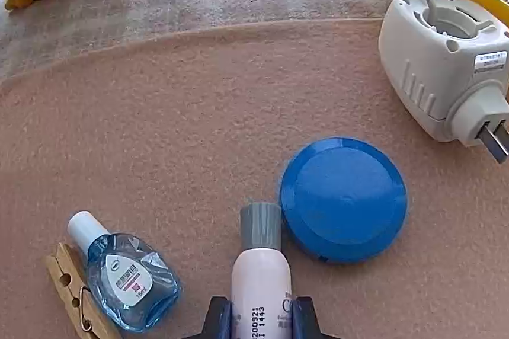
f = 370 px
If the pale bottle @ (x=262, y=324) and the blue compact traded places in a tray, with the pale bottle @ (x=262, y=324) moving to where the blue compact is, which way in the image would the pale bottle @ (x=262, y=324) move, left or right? right
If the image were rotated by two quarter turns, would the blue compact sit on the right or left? left
